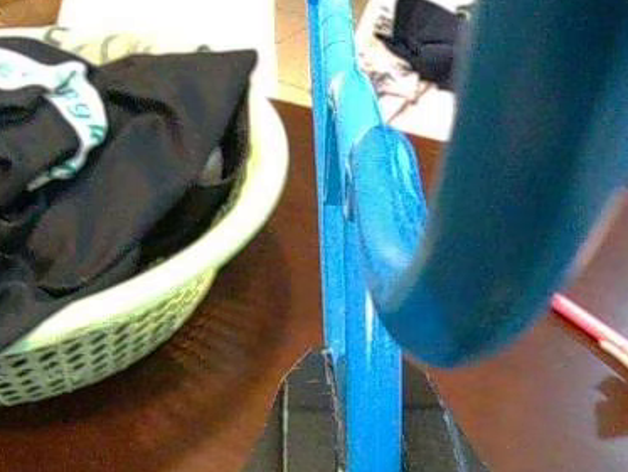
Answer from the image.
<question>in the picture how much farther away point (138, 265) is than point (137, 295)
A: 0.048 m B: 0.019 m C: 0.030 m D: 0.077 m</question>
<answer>A</answer>
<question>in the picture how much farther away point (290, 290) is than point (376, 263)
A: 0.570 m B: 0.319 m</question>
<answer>B</answer>
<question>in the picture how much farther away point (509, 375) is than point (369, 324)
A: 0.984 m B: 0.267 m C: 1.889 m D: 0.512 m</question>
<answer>B</answer>
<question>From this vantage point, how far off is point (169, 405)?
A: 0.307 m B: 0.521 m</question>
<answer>A</answer>
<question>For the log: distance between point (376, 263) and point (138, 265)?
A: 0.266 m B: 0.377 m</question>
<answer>A</answer>
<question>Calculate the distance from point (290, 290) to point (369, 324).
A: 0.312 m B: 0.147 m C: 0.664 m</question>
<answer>A</answer>
